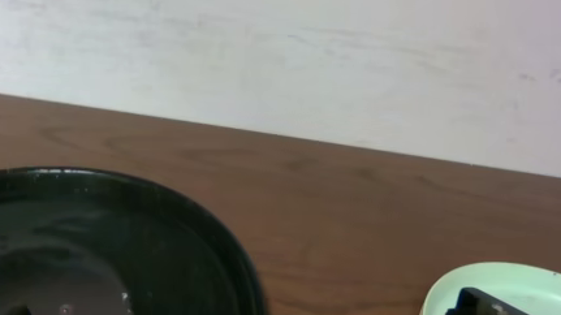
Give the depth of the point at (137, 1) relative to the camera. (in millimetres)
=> approximately 554 millimetres
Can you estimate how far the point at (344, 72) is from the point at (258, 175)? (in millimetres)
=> approximately 190 millimetres
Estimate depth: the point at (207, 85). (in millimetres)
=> approximately 597 millimetres
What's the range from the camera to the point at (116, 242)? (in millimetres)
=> approximately 347 millimetres
